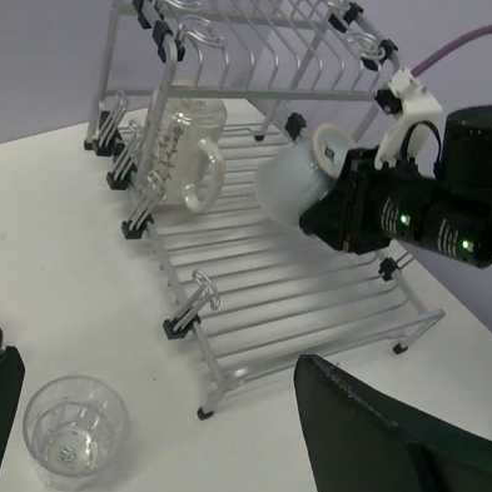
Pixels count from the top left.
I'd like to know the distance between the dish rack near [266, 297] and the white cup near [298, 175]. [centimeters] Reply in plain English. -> The real-world distance between the dish rack near [266, 297] and the white cup near [298, 175] is approximately 17.0 centimeters.
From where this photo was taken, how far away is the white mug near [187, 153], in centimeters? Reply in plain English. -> From where the picture was taken, the white mug near [187, 153] is about 54.7 centimeters away.
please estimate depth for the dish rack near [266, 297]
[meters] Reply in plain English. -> The camera sees the dish rack near [266, 297] at a depth of 0.633 meters.
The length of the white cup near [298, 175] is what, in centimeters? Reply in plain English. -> The true length of the white cup near [298, 175], not its pixel size, is 11.9 centimeters.
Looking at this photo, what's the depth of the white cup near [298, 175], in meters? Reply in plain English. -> The z-distance from the camera to the white cup near [298, 175] is 0.523 meters.
